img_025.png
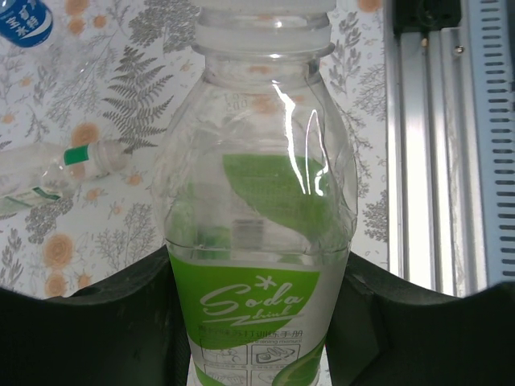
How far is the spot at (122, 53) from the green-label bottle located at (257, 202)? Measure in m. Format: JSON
{"value_m": 0.439}

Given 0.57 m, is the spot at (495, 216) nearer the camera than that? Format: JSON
{"value": true}

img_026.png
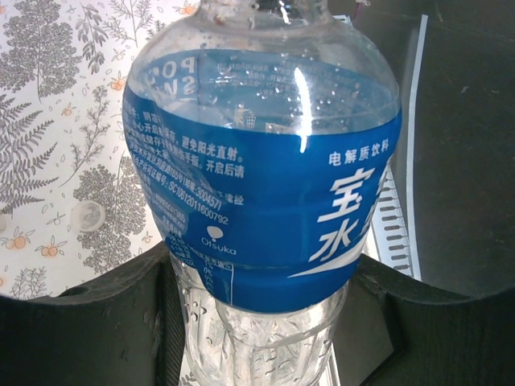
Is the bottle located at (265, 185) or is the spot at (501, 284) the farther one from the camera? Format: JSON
{"value": "spot at (501, 284)"}

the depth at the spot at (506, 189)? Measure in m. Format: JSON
{"value_m": 0.370}

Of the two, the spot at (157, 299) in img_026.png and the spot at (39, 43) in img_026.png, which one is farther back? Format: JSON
{"value": "spot at (39, 43) in img_026.png"}

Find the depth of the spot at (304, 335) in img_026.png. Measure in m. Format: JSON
{"value_m": 0.087}

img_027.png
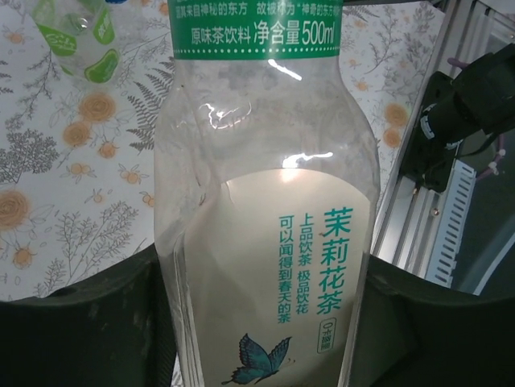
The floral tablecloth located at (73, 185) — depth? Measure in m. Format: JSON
{"value_m": 0.345}

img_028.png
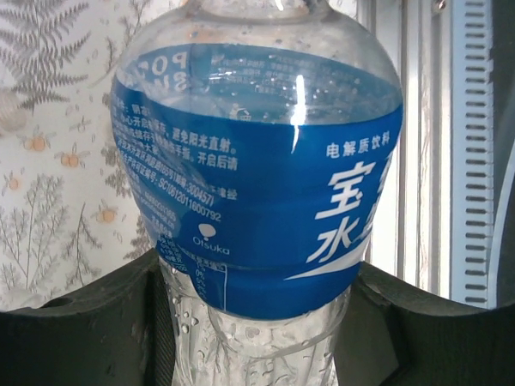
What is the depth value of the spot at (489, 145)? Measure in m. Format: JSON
{"value_m": 0.311}

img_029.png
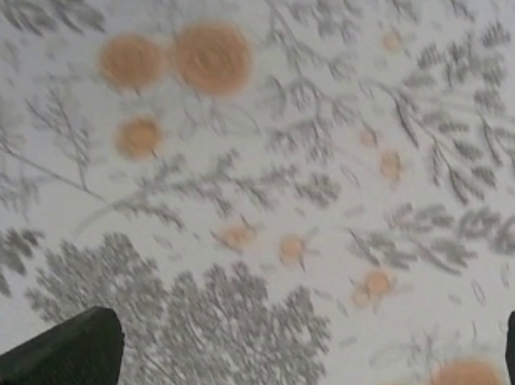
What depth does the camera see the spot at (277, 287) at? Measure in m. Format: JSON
{"value_m": 0.311}

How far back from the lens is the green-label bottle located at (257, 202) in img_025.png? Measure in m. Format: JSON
{"value_m": 0.077}

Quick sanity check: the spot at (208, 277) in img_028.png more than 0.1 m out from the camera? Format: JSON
{"value": false}

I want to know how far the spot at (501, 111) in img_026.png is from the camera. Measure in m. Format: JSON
{"value_m": 0.398}

